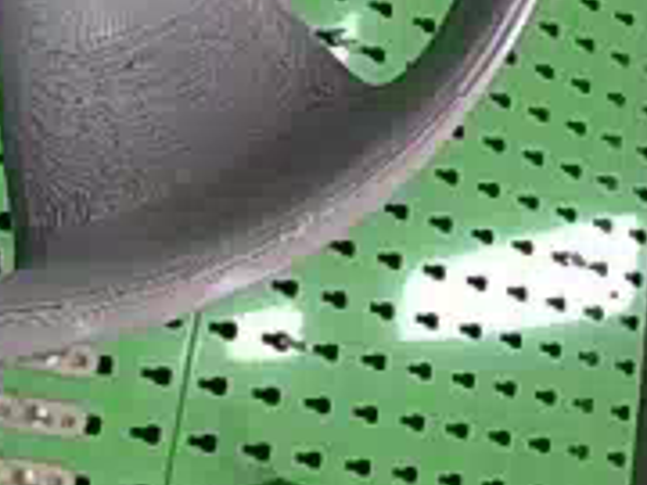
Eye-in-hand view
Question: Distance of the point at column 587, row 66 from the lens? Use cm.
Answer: 89.0 centimeters

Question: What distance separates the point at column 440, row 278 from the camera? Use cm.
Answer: 78.0 centimeters

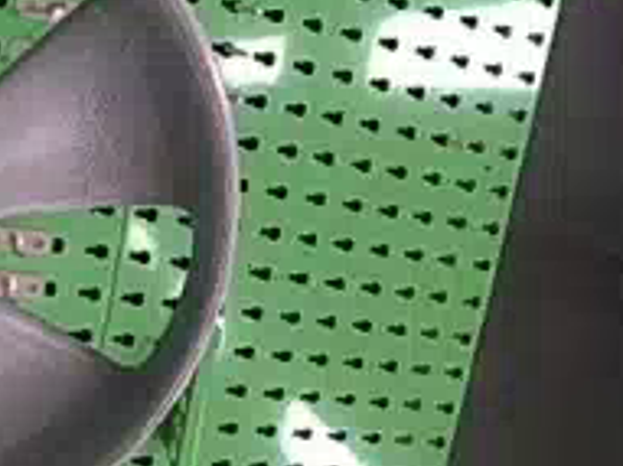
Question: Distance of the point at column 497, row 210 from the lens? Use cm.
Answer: 95.9 centimeters

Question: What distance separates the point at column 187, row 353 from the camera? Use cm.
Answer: 28.5 centimeters

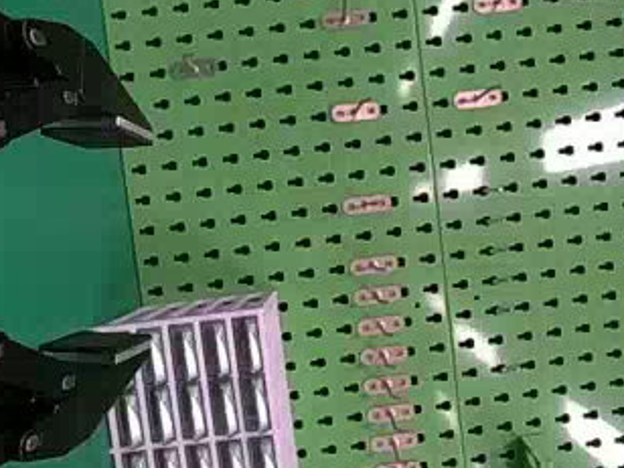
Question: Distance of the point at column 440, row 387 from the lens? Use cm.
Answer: 71.5 centimeters

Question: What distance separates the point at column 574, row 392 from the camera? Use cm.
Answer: 70.7 centimeters

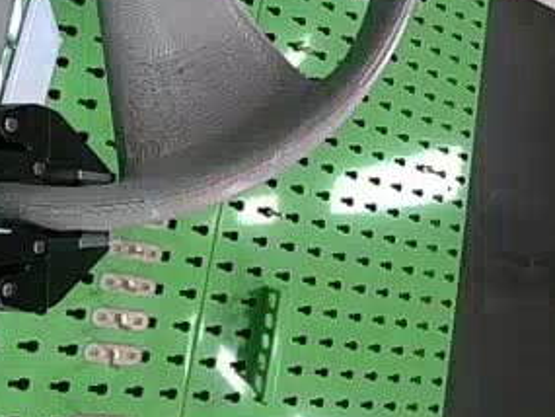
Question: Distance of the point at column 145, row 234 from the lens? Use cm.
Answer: 63.1 centimeters

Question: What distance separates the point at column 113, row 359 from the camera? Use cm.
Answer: 59.9 centimeters

